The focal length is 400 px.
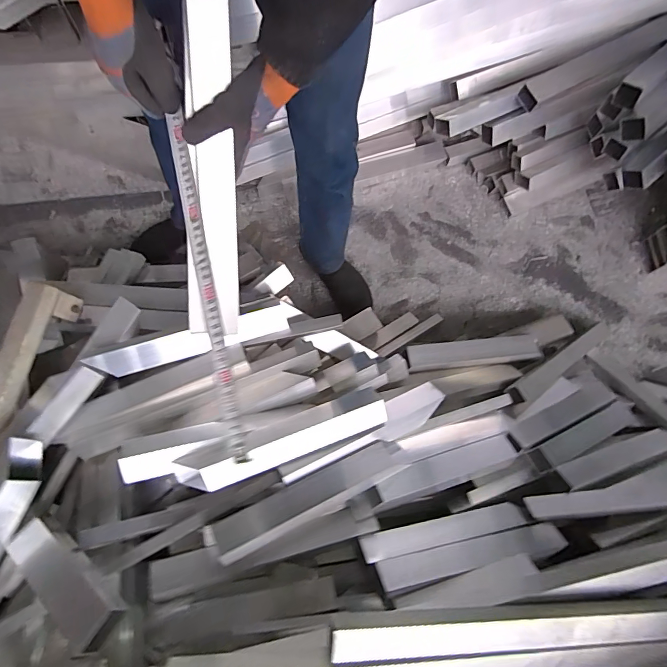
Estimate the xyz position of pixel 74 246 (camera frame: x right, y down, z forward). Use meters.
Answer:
(-0.683, -0.230, 1.042)

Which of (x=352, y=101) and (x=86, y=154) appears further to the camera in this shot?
(x=86, y=154)

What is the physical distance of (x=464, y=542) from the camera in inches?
29.78

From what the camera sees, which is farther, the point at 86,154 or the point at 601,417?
the point at 86,154

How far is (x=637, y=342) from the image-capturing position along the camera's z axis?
3.502ft

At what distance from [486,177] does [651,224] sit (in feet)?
1.602

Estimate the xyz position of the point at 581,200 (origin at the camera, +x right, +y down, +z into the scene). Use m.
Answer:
(0.724, -0.387, 1.173)

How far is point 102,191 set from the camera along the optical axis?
110.4cm

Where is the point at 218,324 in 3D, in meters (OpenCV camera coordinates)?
(-0.133, -0.010, 0.461)

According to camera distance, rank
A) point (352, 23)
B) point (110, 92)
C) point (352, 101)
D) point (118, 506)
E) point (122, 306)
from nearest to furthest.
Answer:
point (352, 23), point (352, 101), point (118, 506), point (122, 306), point (110, 92)

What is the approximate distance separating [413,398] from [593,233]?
834 millimetres

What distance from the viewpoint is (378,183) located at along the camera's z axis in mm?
1160

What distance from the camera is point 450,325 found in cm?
106.6

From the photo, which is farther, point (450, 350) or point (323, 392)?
point (450, 350)

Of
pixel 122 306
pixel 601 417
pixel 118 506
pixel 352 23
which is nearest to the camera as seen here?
pixel 352 23

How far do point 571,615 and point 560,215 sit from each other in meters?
1.012

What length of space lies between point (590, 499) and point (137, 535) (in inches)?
33.63

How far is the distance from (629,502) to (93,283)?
1.200 metres

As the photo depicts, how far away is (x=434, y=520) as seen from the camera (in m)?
0.775

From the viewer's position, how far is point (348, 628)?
1.746 feet

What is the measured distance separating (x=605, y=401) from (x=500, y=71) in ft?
2.833

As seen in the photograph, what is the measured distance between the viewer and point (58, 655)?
0.578 m

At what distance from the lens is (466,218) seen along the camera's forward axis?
1.166 meters
